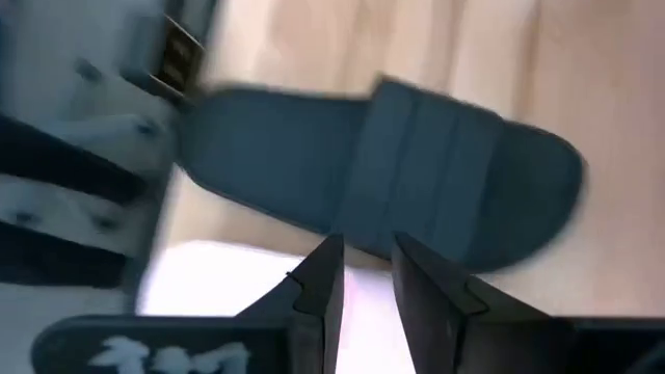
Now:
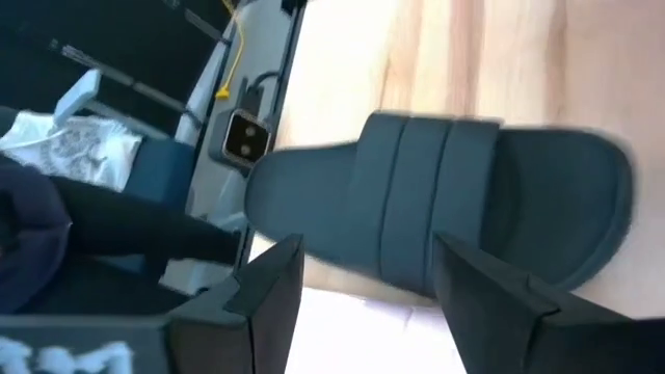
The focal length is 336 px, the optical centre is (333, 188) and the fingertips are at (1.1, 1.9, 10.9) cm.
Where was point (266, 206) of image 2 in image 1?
[212, 152]
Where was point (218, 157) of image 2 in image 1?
[137, 78]
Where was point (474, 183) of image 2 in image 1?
[477, 172]
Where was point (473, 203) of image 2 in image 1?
[474, 191]
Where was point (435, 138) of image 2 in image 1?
[448, 122]
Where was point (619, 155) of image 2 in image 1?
[577, 157]
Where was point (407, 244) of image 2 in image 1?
[412, 223]
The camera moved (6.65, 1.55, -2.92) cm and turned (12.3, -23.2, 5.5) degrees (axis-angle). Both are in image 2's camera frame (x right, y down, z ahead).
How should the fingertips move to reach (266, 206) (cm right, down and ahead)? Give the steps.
Same point in image 1: (212, 152)
Lens distortion: small
With the camera's turn undone = (212, 152) rotated by (-12.3, 23.2, -5.5) degrees = (354, 230)
Disparity in x = 354 - 266 = 88 px
Pixels from centre = 354 - 333 = 21 px
Depth = (focal length × move right - pixels from centre × move ahead) / disparity = (336 × 6.65 - 21 × (-2.92)) / 88 = (2234.4 - (-61.32)) / 88 = 2295.72 / 88 = 26.1 cm
Right of the camera = (x - centre x) × depth / focal length = (266 - 333) × 26.1 / 336 = -5.2 cm
Down from the camera = (y - centre y) × depth / focal length = (206 - 188) × 26.1 / 336 = 1.4 cm
Offset = (right, down, depth) - fingertips = (-5.2, 1.4, 26.1) - (1.1, 1.9, 10.9) = (-6.3, -0.5, 15.2) cm
Between the fingers? no
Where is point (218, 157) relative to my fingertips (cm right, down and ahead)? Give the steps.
Same point in image 1: (137, 78)
Lens distortion: small
With the camera's turn undone = (137, 78) rotated by (-12.3, 23.2, -5.5) degrees = (291, 173)
Disparity in x = 291 - 218 = 73 px
Pixels from centre = 291 - 333 = -42 px
Depth = (focal length × move right - pixels from centre × move ahead) / disparity = (336 × 6.65 - (-42) × (-2.92)) / 73 = (2234.4 - 122.64) / 73 = 2111.76 / 73 = 28.9 cm
Right of the camera = (x - centre x) × depth / focal length = (218 - 333) × 28.9 / 336 = -9.9 cm
Down from the camera = (y - centre y) × depth / focal length = (157 - 188) × 28.9 / 336 = -2.7 cm
Offset = (right, down, depth) - fingertips = (-9.9, -2.7, 28.9) - (1.1, 1.9, 10.9) = (-11.0, -4.6, 18.0) cm
Between the fingers? no
